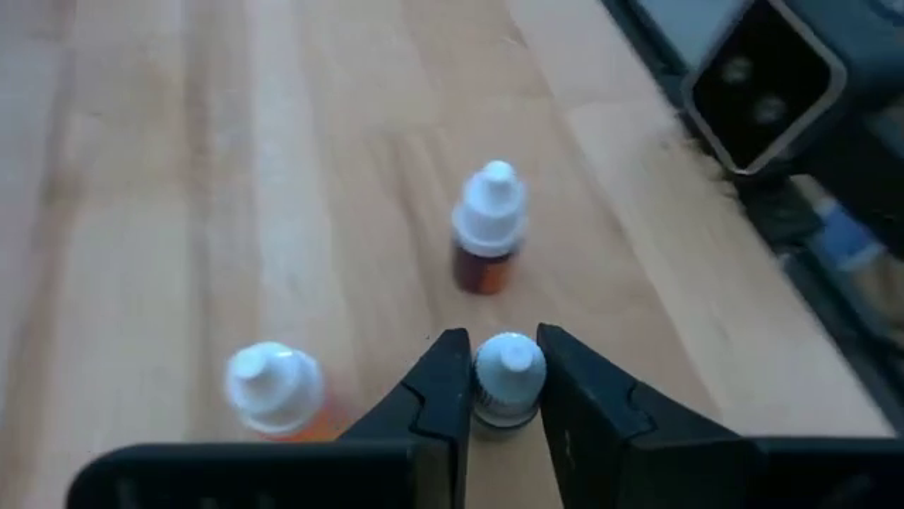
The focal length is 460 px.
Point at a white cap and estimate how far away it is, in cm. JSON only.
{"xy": [490, 209], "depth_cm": 10.9}
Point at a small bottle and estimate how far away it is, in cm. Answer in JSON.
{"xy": [510, 361], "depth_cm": 8.6}
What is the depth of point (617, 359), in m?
0.14
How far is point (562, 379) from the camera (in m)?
0.08
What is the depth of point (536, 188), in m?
0.17
